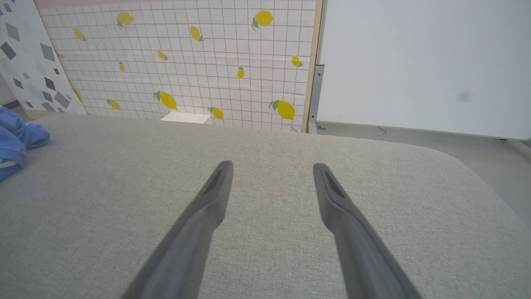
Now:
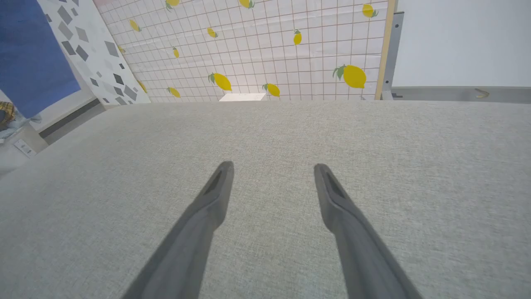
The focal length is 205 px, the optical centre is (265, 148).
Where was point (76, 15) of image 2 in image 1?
[9, 11]
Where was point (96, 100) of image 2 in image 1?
[15, 103]
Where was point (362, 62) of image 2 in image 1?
[291, 100]
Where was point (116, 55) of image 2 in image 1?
[52, 59]
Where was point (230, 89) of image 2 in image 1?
[175, 107]
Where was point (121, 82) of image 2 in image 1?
[52, 87]
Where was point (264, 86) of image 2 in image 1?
[209, 109]
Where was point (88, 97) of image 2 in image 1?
[6, 98]
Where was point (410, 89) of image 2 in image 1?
[329, 124]
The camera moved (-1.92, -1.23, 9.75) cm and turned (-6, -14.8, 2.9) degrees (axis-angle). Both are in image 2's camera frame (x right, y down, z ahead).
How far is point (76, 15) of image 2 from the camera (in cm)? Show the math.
Match in image 1: (9, 11)
Lens distortion: too large to triangulate
Depth by eye: about 102.7 cm
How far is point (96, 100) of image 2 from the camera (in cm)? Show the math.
Match in image 1: (15, 103)
Lens distortion: too large to triangulate
Depth by eye: about 183.5 cm
